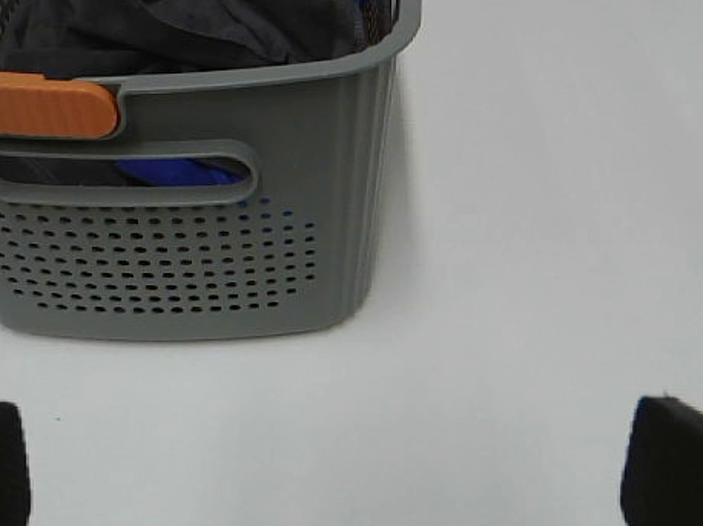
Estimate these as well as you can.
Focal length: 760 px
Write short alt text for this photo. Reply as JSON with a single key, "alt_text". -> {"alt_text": "A grey perforated basket holding dark fabric on a white surface, seen from a gripper's camera"}
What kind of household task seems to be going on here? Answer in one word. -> Laundry
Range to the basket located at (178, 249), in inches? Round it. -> 14
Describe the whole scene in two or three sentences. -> A grey plastic basket with rows of small holes and an orange handle piece sits on a plain white surface, partly cut off by the photo's edge. Dark fabric fills the top of it, and something blue shows through the slot in its side. Two black shapes, probably the gripper's fingers, poke in at the lower left and lower right.
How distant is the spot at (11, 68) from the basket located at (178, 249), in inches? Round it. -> 7
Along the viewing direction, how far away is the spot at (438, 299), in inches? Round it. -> 18
